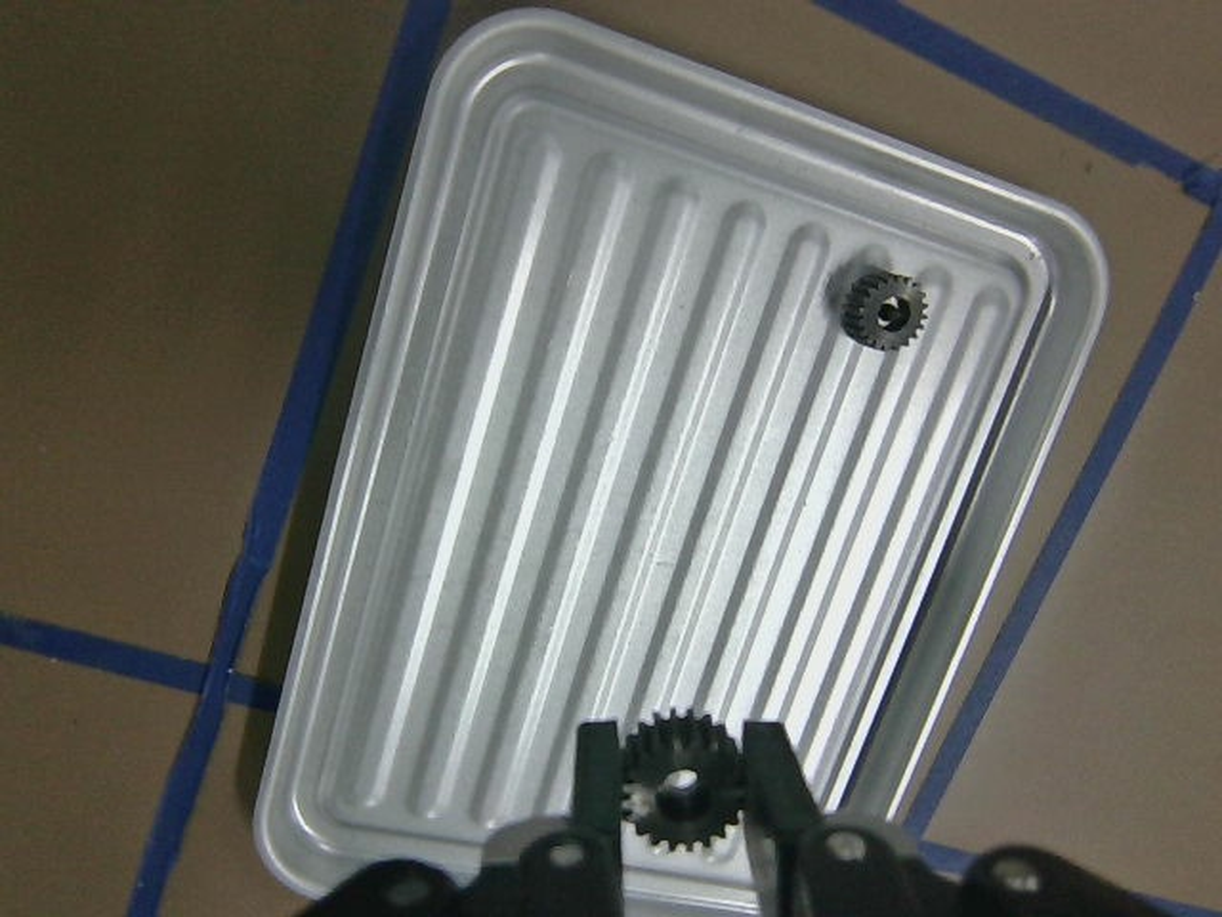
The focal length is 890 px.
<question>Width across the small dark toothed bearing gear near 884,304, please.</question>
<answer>2.2 cm</answer>
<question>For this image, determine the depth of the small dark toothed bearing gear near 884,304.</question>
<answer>25.2 cm</answer>
